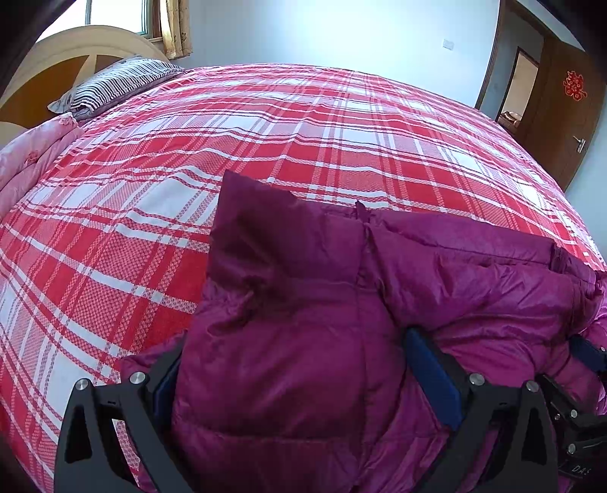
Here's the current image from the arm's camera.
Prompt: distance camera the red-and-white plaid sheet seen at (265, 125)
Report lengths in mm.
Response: 265 millimetres.

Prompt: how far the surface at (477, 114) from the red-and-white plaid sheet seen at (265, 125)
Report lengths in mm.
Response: 1005 millimetres.

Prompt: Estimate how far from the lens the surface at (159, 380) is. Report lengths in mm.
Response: 63 millimetres.

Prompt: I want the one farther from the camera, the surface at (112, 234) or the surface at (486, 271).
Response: The surface at (112, 234).

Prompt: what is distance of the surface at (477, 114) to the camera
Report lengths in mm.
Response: 659 millimetres.

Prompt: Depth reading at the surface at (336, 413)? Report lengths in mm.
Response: 73 millimetres.

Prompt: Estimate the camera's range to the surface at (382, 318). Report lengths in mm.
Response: 100 millimetres.

